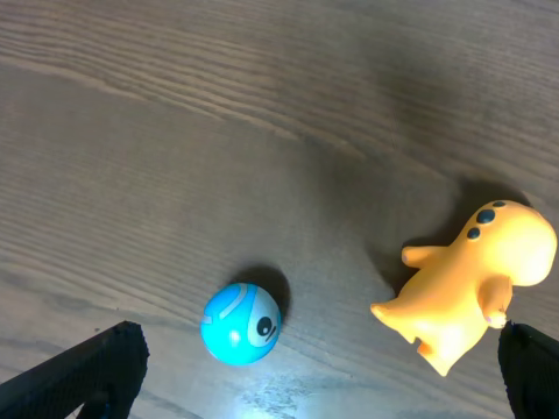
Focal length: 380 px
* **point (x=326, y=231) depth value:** 32.7 centimeters
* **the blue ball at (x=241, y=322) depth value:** 26.5 centimeters
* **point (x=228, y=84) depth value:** 36.8 centimeters
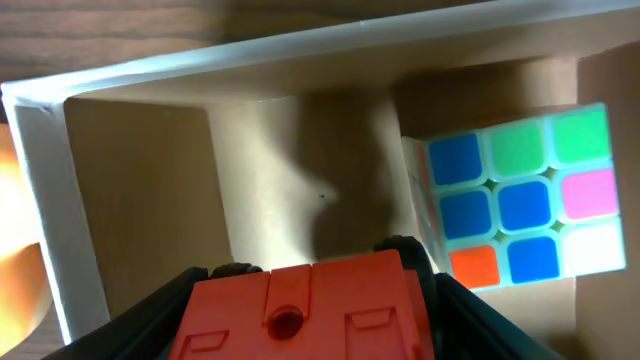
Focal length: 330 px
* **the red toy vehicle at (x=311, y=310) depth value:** 6.8 centimeters
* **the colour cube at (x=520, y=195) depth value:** 10.5 centimeters
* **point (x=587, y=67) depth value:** 14.9 centimeters
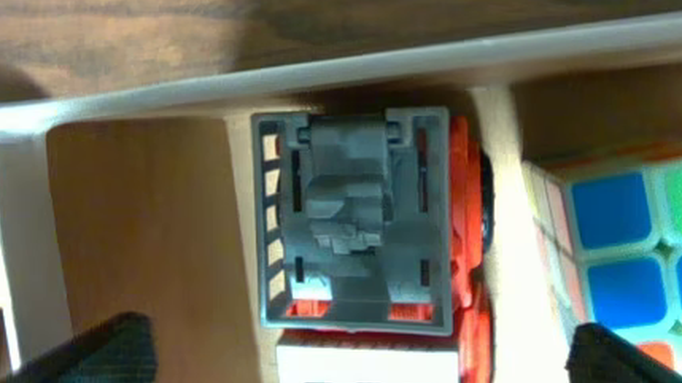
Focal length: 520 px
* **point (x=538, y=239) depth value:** 16.8 centimeters
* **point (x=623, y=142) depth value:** 16.2 centimeters
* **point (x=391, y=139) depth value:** 9.8 centimeters
